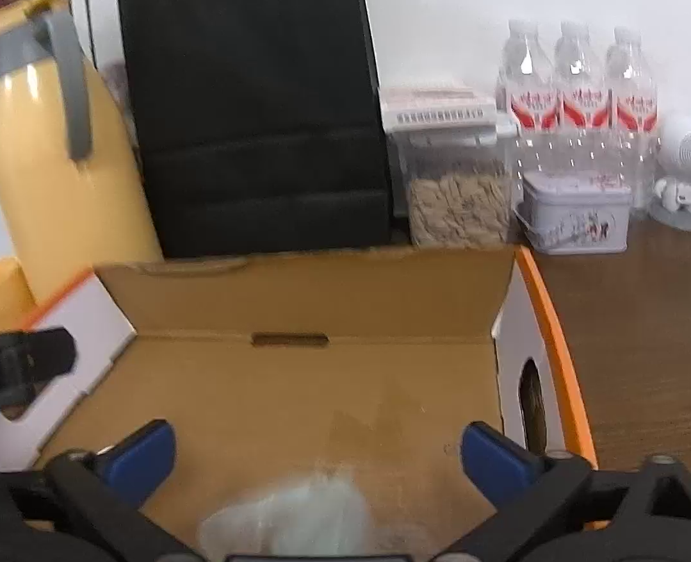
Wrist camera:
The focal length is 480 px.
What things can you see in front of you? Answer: Cardboard box, plastic bottles, yellow jug, clear container, small tin, black panel
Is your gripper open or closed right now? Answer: My gripper is open, with its two blue-tipped fingers spread apart.
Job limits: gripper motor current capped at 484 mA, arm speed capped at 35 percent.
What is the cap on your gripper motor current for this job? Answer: My gripper motor current is capped at 484 mA.
What is the depth value of the box at [311, 293], in cm? Round it. Answer: 33
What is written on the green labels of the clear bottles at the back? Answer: The labels are red and white, not green.
